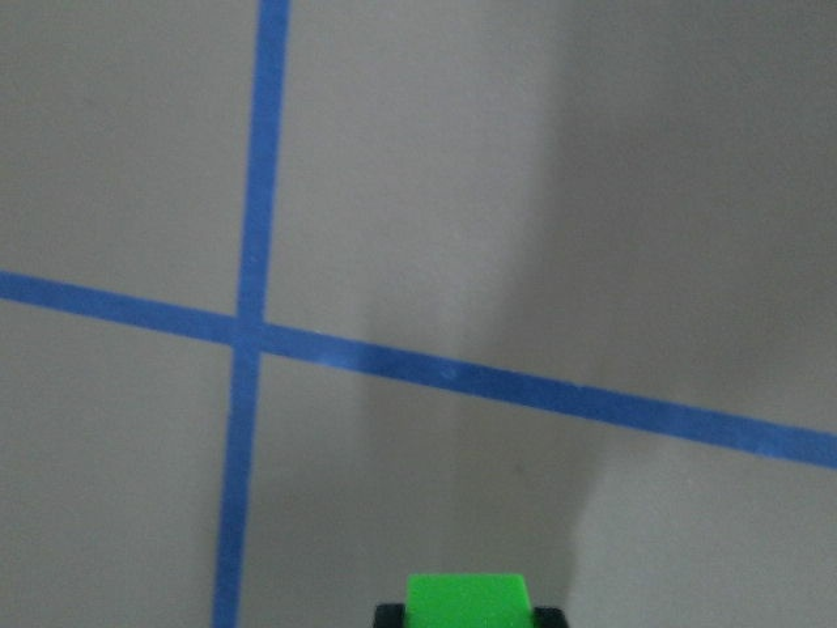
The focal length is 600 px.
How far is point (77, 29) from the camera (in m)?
0.194
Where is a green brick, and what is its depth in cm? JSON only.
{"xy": [467, 599], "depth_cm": 15.0}
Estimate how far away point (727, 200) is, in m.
0.168
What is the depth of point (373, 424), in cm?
19.6
